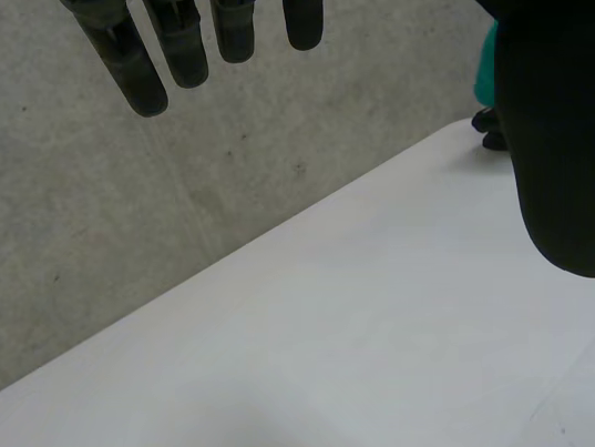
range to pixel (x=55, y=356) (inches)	24.8
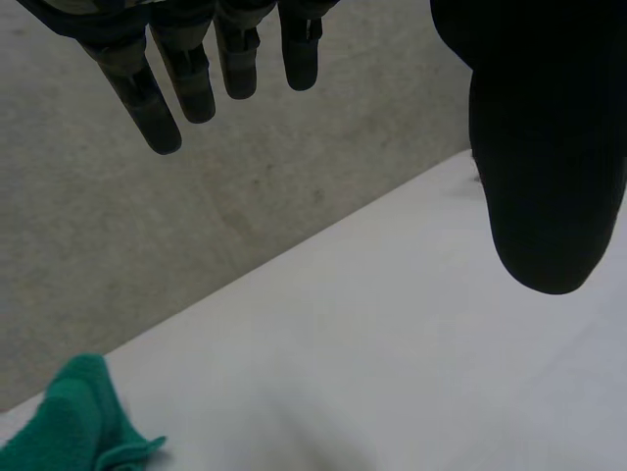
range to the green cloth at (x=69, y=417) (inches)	11.8
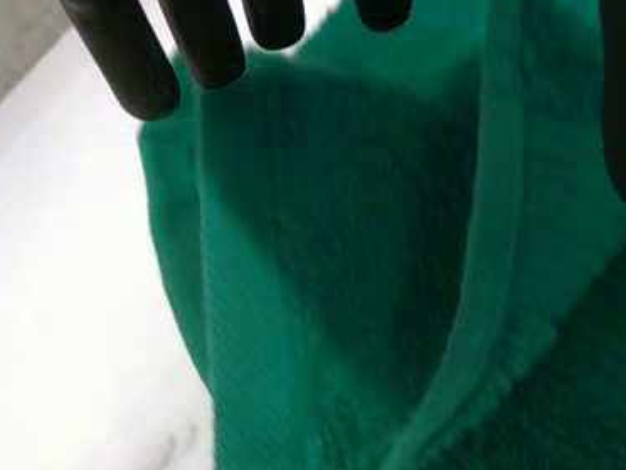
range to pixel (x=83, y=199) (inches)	14.8
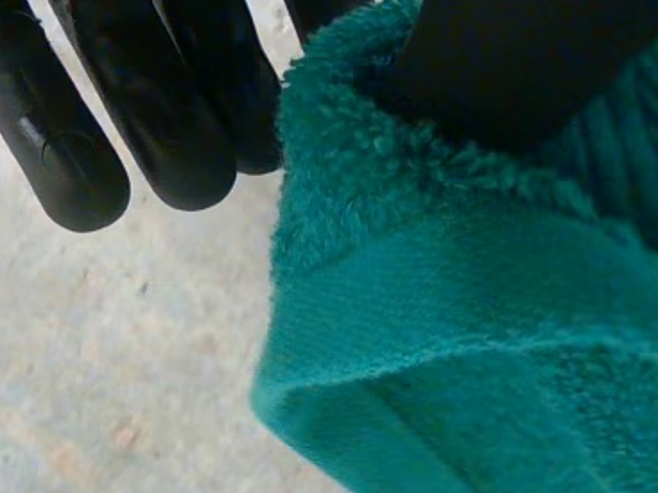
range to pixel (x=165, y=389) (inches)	26.6
